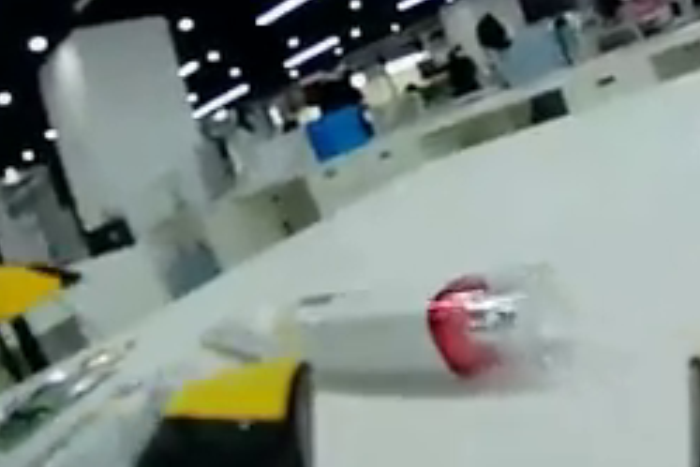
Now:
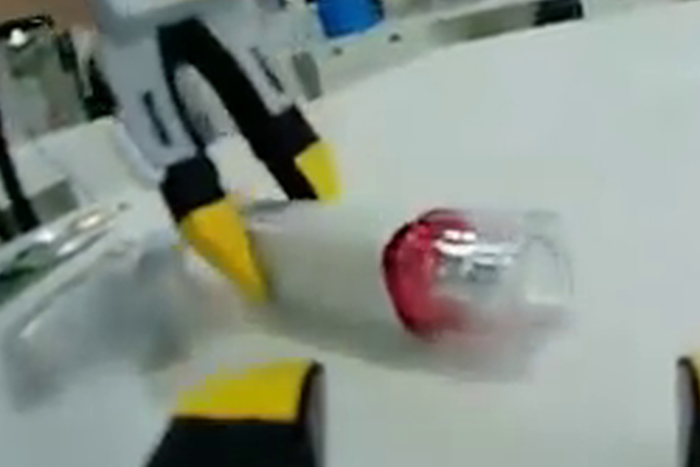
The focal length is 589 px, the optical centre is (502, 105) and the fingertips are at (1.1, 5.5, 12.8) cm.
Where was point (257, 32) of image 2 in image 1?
[252, 161]
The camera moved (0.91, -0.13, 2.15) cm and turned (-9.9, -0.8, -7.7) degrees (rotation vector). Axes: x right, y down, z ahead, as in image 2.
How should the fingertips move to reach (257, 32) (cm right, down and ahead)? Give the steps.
Match in image 1: (252, 161)
Lens distortion: too large to triangulate
Estimated depth ≈ 26.1 cm
Right of the camera ≈ -11.6 cm
Down from the camera ≈ -3.5 cm
Offset = (right, down, depth) - fingertips = (-11.6, -3.5, 26.1) - (1.1, 5.5, 12.8) = (-12.7, -9.0, 13.3) cm
Between the fingers? no
